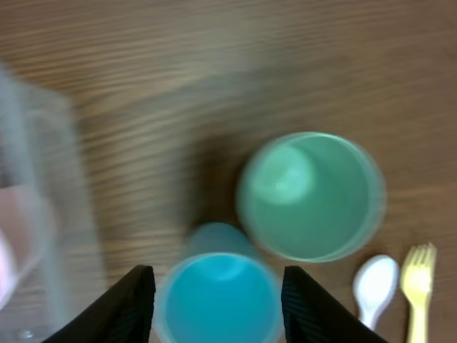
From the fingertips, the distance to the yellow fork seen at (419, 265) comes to 25.3 centimetres.
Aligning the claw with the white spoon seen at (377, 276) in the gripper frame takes 14.0 centimetres to the right and 12.1 centimetres down.
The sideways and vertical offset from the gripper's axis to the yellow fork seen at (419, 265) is 17.9 centimetres to the right and 11.4 centimetres down.
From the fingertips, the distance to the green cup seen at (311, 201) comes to 17.4 centimetres.
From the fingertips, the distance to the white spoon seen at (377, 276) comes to 22.6 centimetres.
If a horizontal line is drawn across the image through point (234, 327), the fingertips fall above it.
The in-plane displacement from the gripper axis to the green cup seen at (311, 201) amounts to 7.9 centimetres to the right and 5.5 centimetres down.
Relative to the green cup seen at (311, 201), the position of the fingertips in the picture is lower.
